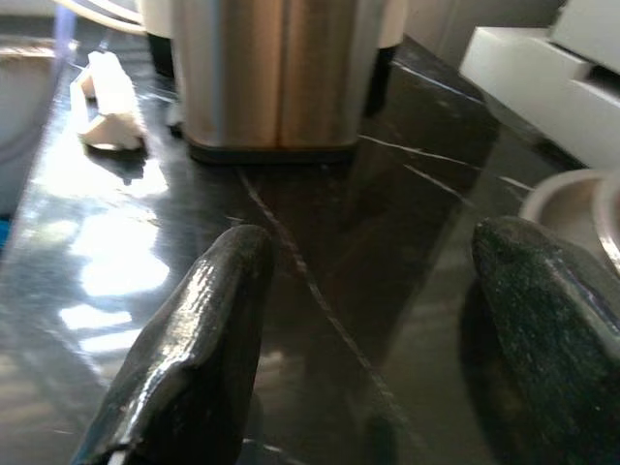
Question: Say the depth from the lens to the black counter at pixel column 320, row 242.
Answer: 19.5 centimeters

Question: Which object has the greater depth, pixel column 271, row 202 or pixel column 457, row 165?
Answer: Pixel column 457, row 165

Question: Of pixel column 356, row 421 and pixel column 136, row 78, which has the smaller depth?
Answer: Pixel column 356, row 421

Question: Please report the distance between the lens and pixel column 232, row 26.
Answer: 17.8 centimeters

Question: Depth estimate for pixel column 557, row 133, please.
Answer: 33.2 centimeters

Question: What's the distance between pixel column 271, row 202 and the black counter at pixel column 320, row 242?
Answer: 3.7 centimeters

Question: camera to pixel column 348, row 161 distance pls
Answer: 25.3 centimeters

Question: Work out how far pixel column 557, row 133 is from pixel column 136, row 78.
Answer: 34.9 centimeters

